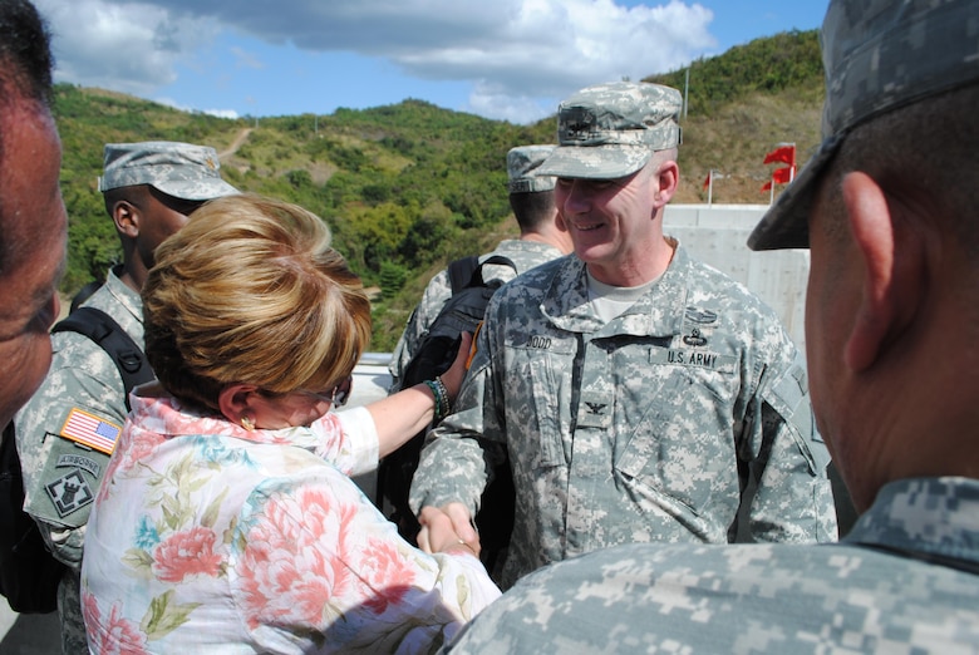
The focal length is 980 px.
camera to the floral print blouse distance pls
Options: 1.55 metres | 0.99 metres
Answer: 0.99 metres
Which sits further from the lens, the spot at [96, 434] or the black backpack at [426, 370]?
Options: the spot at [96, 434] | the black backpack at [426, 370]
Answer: the black backpack at [426, 370]
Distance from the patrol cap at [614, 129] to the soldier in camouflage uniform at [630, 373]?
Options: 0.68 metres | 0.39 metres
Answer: 0.39 metres
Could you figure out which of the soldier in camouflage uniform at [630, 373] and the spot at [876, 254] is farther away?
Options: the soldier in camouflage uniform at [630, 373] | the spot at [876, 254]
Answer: the soldier in camouflage uniform at [630, 373]
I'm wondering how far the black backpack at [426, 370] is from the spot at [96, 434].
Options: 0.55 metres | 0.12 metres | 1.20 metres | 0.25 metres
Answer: 0.55 metres
